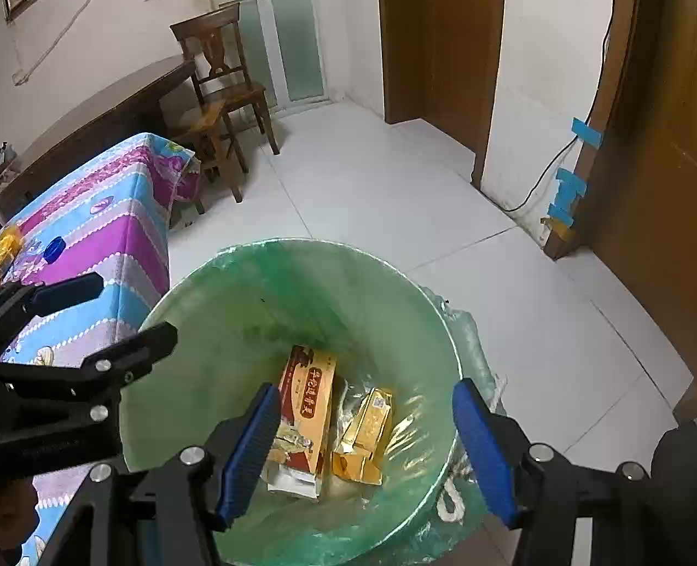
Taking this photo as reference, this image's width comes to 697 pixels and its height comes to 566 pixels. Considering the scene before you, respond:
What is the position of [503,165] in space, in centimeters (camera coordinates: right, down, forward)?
(58.3, -46.3, 114.1)

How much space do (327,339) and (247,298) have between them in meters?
0.093

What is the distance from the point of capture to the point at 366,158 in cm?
160.1

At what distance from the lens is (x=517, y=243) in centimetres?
114.1

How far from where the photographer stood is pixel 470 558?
0.531m

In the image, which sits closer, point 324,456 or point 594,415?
point 324,456

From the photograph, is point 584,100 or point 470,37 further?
point 470,37

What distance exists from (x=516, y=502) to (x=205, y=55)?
2188 millimetres

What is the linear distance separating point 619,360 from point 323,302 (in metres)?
1.031

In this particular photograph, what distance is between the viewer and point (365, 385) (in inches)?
12.90

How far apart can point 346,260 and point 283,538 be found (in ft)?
0.660

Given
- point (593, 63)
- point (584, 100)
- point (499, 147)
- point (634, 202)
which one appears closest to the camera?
point (593, 63)

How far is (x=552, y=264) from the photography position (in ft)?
3.466

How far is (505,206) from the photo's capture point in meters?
1.233

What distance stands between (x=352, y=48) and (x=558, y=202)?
1694 millimetres

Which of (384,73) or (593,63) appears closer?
(593,63)

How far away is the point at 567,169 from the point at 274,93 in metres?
1.943

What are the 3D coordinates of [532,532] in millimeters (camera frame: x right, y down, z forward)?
(35, 48, 45)

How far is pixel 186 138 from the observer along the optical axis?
1.250 m

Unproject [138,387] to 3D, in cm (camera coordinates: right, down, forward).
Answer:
(-16.0, 7.5, 20.9)

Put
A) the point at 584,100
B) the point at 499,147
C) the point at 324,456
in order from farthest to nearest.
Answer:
1. the point at 499,147
2. the point at 584,100
3. the point at 324,456

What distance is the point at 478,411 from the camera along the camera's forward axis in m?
0.093

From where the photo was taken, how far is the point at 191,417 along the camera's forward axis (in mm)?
245
